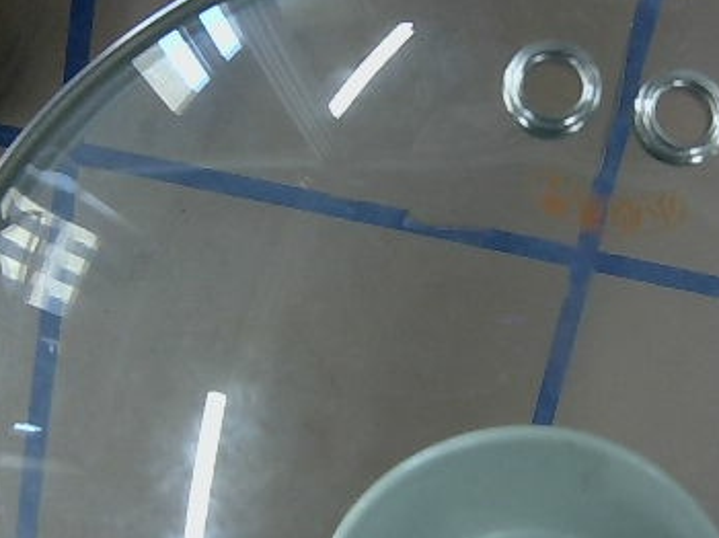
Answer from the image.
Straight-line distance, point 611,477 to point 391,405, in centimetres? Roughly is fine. The distance is about 28 cm.
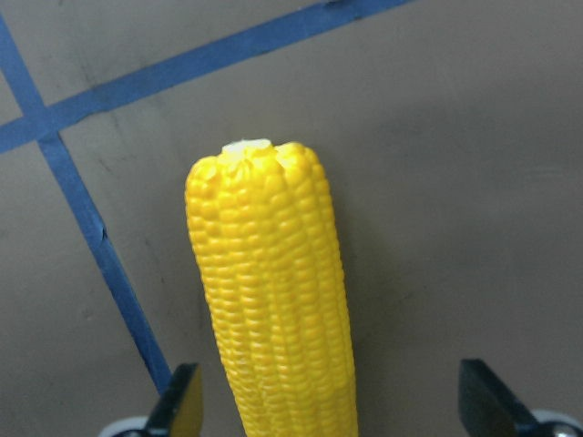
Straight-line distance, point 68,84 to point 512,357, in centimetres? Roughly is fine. The distance is about 22 cm.
